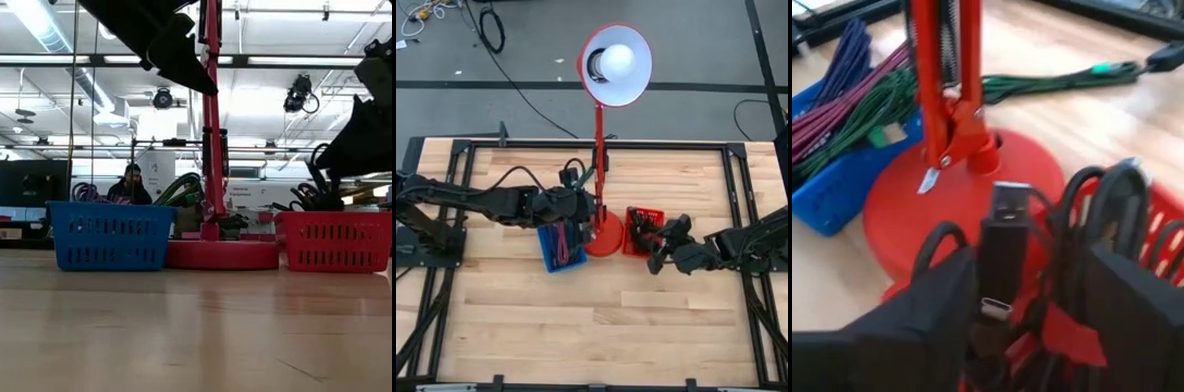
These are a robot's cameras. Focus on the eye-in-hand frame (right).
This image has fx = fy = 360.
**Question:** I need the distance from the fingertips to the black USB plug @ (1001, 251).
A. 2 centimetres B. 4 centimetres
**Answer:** A

